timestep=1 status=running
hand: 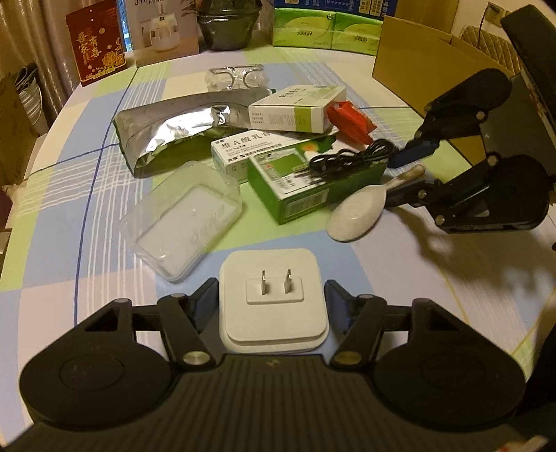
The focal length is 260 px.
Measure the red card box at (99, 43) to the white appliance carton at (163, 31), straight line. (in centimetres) 12.8 centimeters.
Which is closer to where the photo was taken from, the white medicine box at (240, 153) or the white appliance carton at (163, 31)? The white medicine box.
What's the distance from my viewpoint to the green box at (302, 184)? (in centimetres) 18.8 centimeters.
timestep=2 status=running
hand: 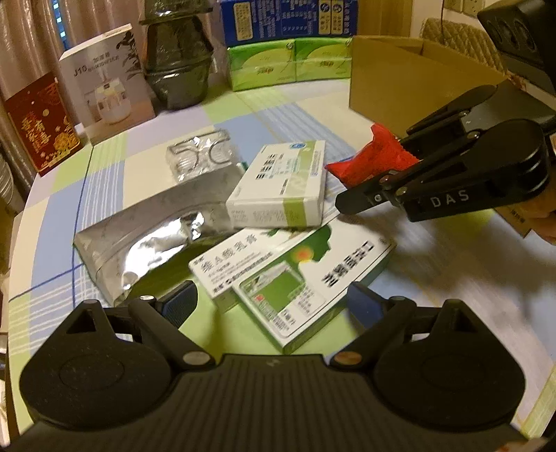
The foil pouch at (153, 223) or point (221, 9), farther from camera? Point (221, 9).
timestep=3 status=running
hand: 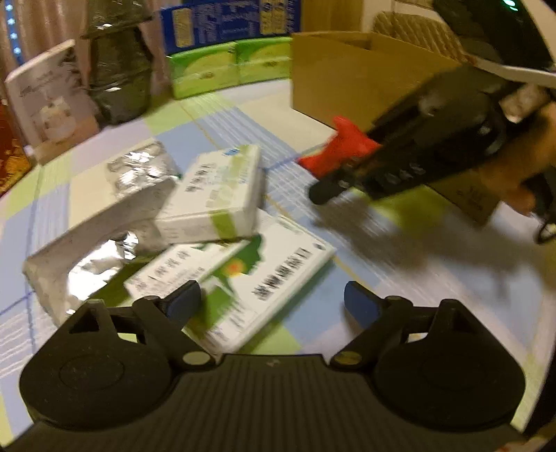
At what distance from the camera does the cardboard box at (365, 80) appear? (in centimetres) 25.9 centimeters.
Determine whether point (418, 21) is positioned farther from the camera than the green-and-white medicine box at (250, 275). Yes.
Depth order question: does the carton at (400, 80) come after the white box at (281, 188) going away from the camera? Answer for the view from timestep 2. Yes.
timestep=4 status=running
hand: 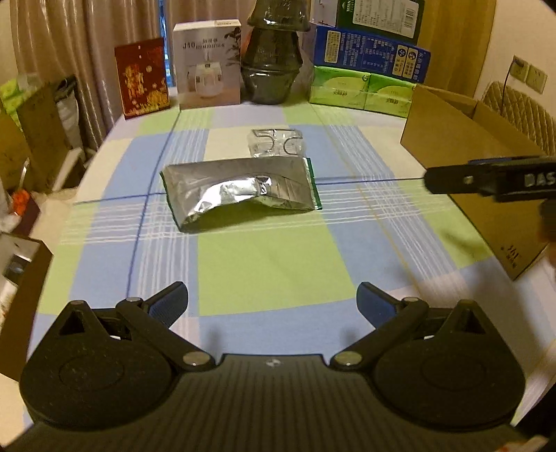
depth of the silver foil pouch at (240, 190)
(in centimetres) 26.7 centimeters.
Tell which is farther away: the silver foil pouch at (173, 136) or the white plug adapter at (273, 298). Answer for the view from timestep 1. The silver foil pouch.
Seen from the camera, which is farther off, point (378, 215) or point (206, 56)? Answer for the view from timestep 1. Point (206, 56).
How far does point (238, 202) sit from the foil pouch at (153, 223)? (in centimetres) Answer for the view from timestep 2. 7.0 centimeters.
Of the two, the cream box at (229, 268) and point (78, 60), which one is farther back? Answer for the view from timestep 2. Point (78, 60).
